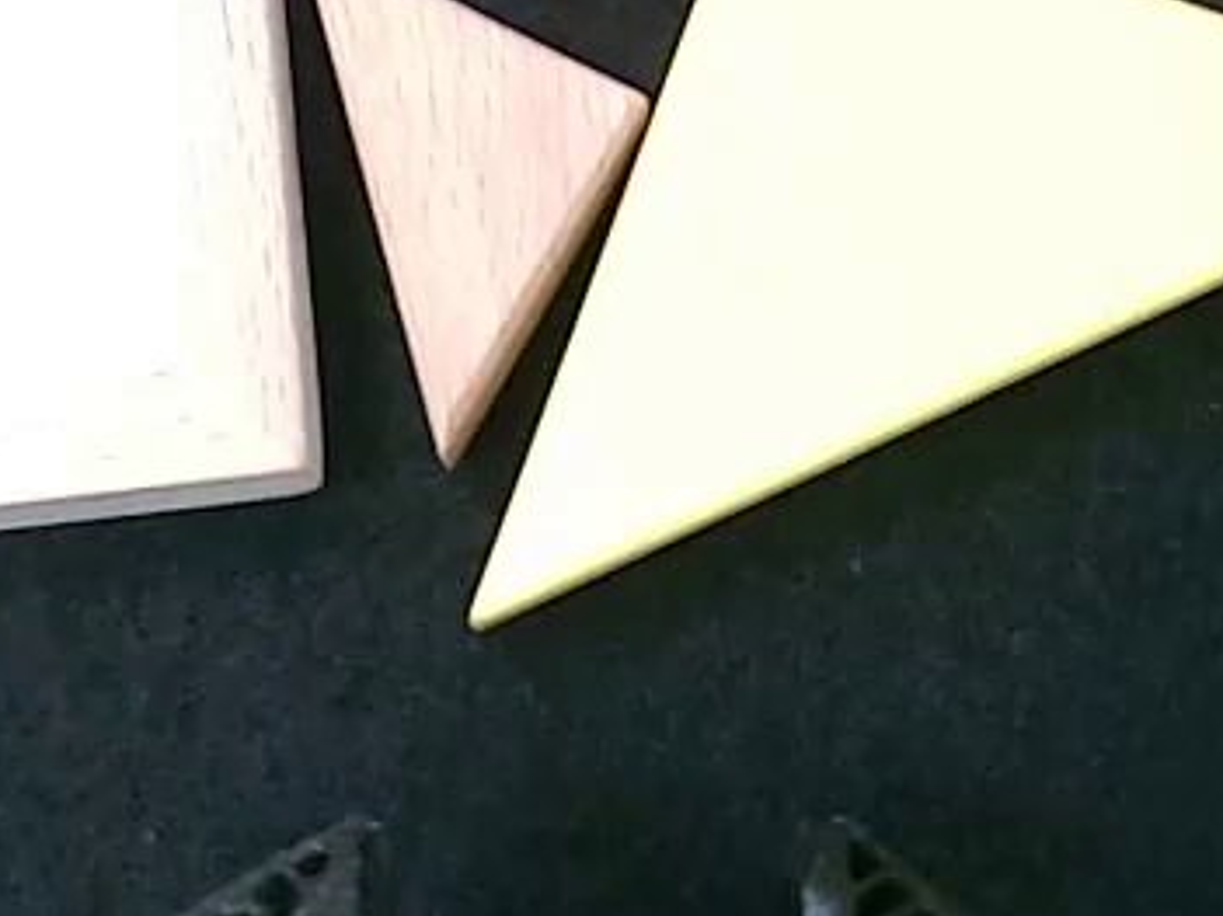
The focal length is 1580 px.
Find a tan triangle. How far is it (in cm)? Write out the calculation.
Position in the image: (465, 168)
Edge pixels: (370, 197), (643, 123)
Apparent size = √((643 - 370)² + (197 - 123)²) = 283 px
True size ≈ 2.4 cm
Depth = focal length × true size / apparent size = 1580 × 2.4 / 283 = 13.4 cm
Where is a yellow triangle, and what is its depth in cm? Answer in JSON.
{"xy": [928, 221], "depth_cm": 13.1}
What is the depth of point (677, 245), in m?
0.132
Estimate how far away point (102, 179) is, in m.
0.135
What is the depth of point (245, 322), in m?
0.134
